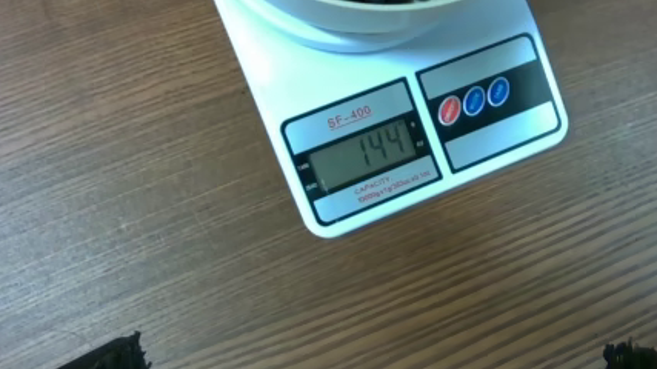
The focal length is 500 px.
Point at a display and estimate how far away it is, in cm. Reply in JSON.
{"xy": [374, 149], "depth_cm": 25.1}
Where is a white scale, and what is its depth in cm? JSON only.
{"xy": [400, 120], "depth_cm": 25.3}
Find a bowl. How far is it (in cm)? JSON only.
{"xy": [386, 16], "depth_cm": 17.7}
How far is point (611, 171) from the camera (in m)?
0.291
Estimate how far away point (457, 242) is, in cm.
27.4
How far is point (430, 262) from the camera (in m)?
0.271
